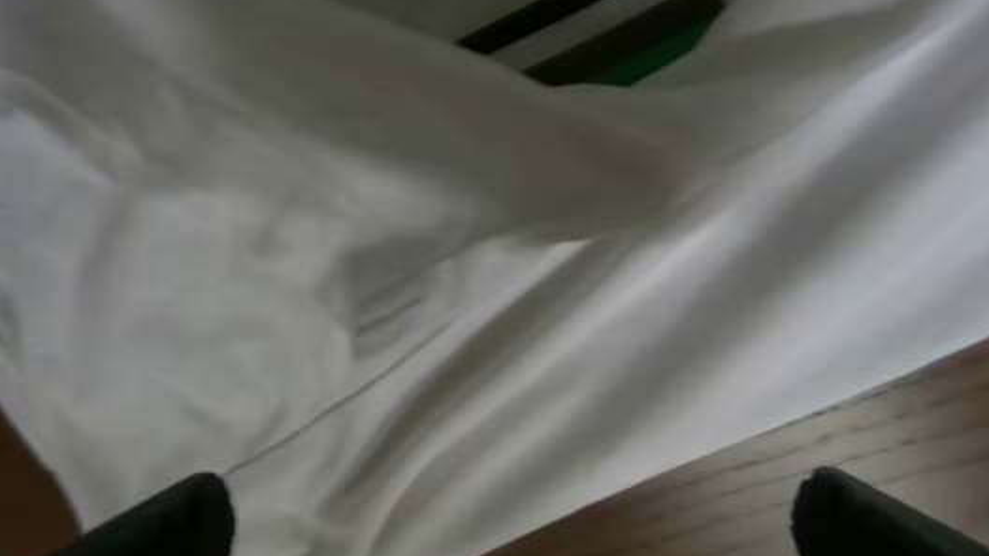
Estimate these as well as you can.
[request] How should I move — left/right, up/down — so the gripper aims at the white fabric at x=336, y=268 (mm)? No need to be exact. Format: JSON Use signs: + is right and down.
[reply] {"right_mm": -46, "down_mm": -7}
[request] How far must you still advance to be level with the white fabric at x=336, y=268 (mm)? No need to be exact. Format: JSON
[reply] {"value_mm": 73}
